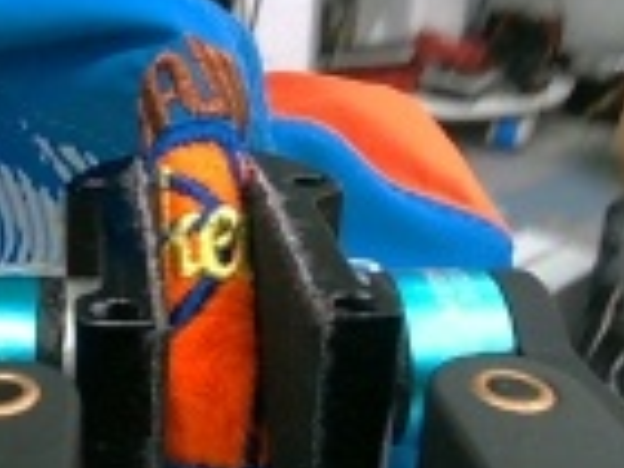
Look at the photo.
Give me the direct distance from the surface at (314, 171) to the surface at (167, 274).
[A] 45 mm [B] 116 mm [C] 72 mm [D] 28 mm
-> [D]
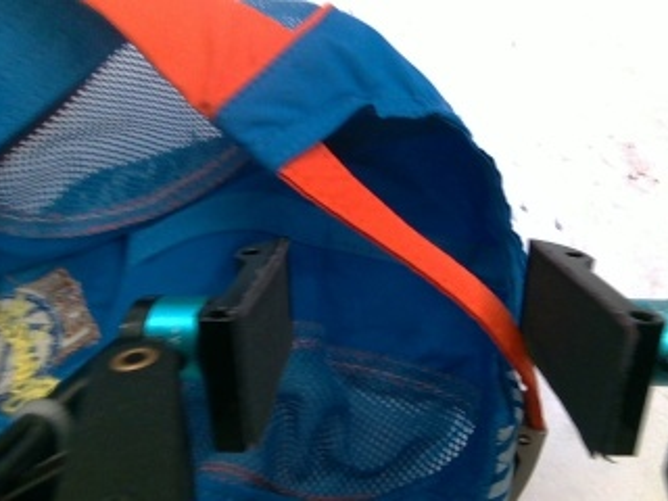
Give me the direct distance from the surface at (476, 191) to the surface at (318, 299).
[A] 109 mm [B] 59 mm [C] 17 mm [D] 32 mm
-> [B]
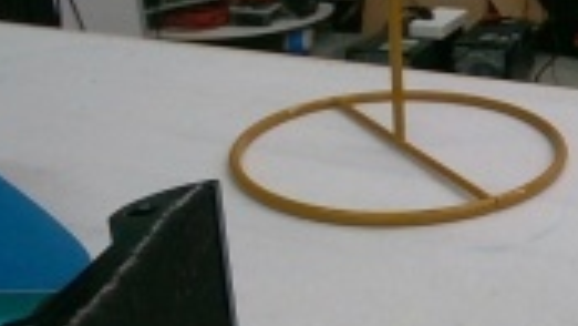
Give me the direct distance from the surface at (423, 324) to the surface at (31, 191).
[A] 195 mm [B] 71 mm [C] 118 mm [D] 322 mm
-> [A]
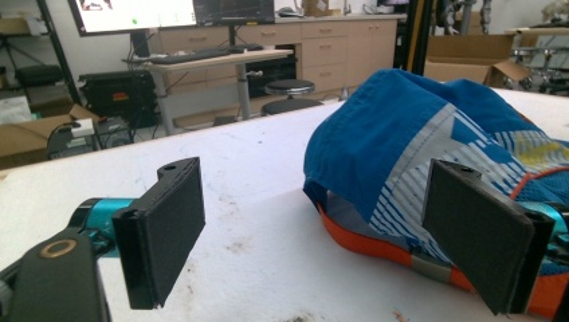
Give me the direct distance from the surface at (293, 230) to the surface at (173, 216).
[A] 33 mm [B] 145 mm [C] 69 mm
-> [B]
